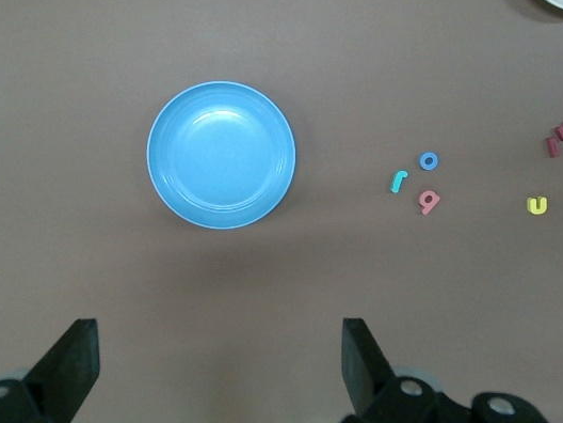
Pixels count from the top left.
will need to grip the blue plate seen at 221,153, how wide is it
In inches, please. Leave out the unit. 7.7
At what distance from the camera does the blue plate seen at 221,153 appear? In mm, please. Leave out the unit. 569
